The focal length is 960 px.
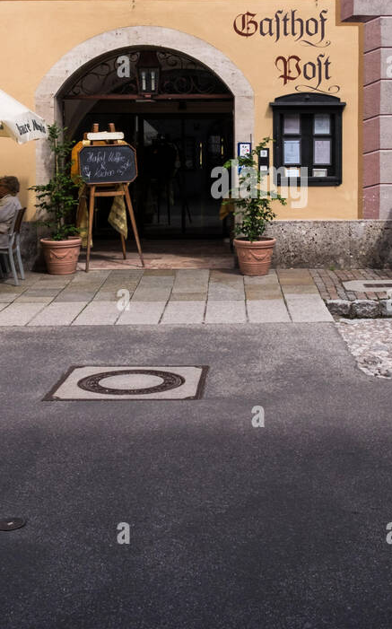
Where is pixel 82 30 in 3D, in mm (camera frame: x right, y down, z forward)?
(-1710, -4285, 14263)

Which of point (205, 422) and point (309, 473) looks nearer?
point (309, 473)

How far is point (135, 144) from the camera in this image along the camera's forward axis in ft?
59.6

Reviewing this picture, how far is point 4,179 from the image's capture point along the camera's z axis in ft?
43.9

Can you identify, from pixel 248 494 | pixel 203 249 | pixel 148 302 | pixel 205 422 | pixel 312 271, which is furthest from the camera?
pixel 203 249

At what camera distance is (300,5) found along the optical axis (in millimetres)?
14020

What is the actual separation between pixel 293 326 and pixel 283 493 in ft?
16.3

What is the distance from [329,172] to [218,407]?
8.00 metres

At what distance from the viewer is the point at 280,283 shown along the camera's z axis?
13.0 m

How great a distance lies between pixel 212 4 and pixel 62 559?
1115 cm

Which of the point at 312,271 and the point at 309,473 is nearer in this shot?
the point at 309,473

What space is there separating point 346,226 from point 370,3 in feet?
11.1

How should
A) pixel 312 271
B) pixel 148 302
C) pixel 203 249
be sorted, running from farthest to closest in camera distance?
pixel 203 249
pixel 312 271
pixel 148 302

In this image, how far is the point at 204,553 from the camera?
4625 mm

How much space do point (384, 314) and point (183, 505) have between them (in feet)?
20.5

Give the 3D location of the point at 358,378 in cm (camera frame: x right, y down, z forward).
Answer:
(135, 53, 796)

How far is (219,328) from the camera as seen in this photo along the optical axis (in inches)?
400

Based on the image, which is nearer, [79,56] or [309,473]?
[309,473]

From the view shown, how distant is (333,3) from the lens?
551 inches

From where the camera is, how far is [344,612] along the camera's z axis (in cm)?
402

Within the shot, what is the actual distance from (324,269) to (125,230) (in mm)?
3156

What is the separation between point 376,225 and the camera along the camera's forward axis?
1423 cm

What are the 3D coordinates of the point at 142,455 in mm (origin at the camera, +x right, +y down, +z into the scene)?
(-330, 870, 6118)
